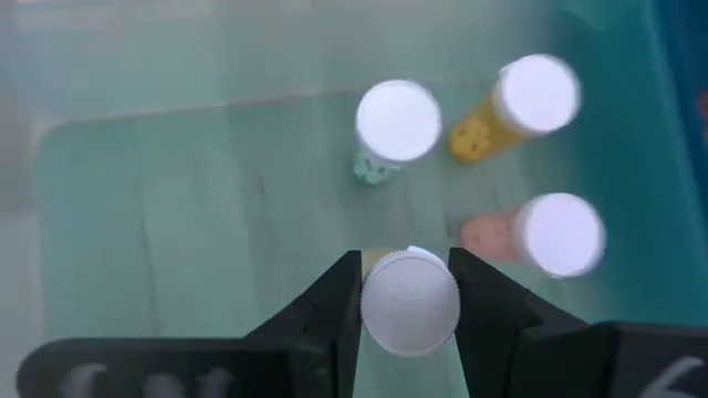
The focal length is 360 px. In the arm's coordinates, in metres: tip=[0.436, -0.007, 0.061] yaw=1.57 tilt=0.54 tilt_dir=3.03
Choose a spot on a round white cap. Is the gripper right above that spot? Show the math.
Round white cap: pixel (409, 292)
Spot straight below the gripper: (390, 261)
Error right in the image ~ 0.000 m
Error up in the image ~ -0.007 m
Image right, in the arm's axes = (cos(yaw), sin(yaw)) = (cos(1.57), sin(1.57)) = (0.001, 1.000)
Image up, in the arm's axes = (-sin(yaw), cos(yaw)) = (-1.000, 0.001)
Move = error right * image right + error up * image up = 0.000 * (0.001, 1.000) + (-0.007) * (-1.000, 0.001) = (0.007, 0.000) m
Goal = tip + move = (0.436, -0.007) + (0.007, 0.000) = (0.443, -0.007) m
Distance to move = sqrt(0.007**2 + 0.000**2) = 0.007 m
Lined up (within 0.02 m)? 0.007 < 0.02, so yes
